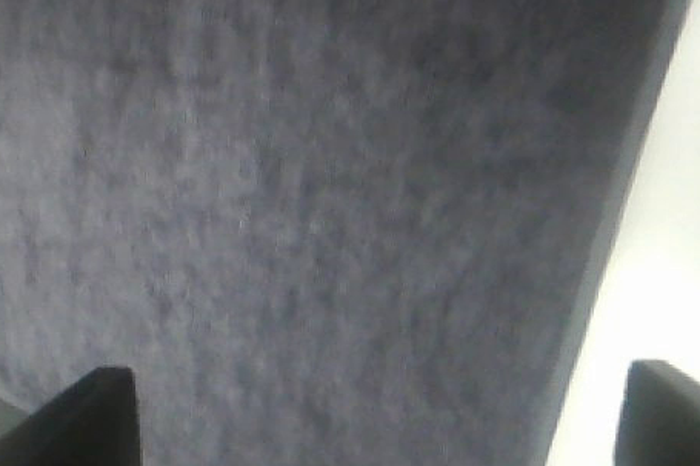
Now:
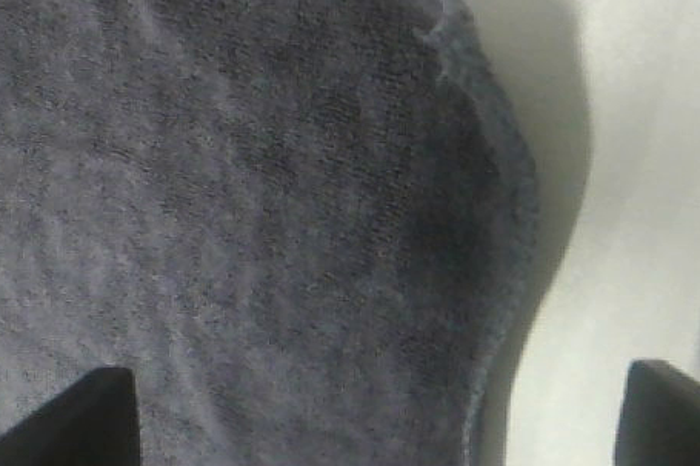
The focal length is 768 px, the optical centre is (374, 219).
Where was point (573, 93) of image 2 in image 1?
out of view
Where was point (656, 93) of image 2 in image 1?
out of view
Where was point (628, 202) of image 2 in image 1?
out of view
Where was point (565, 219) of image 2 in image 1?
out of view
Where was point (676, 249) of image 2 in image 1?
out of view
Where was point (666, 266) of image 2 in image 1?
out of view
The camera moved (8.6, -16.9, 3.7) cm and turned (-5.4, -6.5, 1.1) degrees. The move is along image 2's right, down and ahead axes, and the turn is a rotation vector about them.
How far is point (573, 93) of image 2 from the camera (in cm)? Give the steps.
Match in image 1: out of view, so can't triangulate
Depth ≈ 13.5 cm
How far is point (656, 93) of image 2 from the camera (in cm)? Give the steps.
Match in image 1: out of view, so can't triangulate
Depth ≈ 12.8 cm
